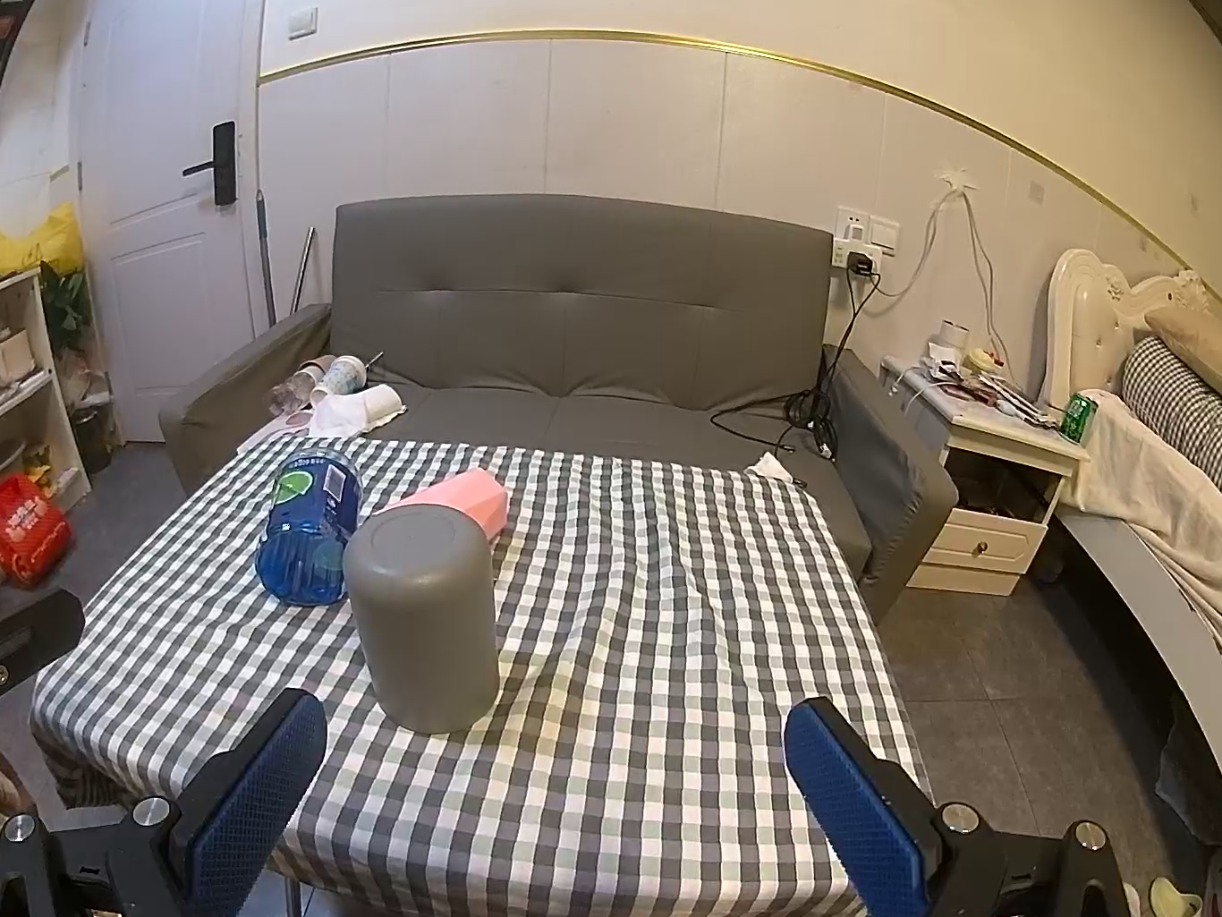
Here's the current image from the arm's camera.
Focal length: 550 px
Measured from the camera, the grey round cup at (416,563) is 23 centimetres away.
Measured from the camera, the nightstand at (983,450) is 91 centimetres away.
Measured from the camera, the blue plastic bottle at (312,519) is 31 centimetres away.
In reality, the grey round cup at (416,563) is 6 centimetres wide.
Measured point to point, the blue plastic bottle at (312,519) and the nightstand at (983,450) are 122 centimetres apart.
